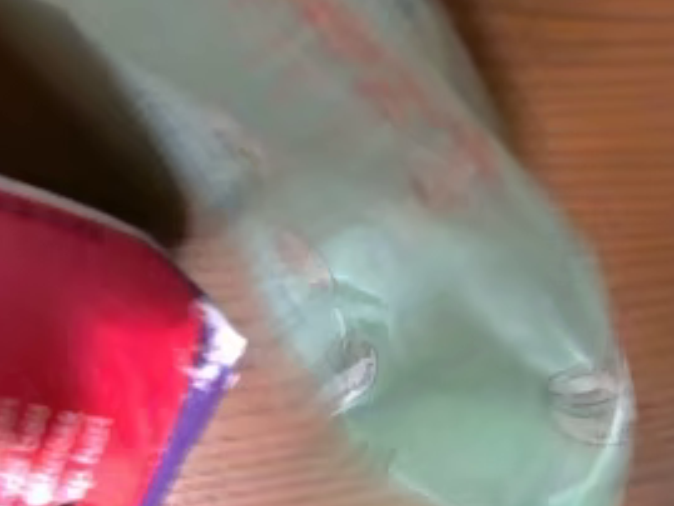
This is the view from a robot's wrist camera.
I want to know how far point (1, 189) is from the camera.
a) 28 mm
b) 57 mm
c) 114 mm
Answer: c) 114 mm
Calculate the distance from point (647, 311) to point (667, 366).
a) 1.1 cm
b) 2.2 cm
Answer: b) 2.2 cm
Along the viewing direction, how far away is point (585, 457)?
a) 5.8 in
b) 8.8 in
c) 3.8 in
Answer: b) 8.8 in
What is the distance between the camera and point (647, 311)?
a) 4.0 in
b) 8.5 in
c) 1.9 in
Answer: b) 8.5 in
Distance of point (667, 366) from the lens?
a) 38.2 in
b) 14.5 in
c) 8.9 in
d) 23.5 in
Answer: c) 8.9 in
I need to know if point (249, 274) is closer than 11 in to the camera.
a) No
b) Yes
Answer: b) Yes
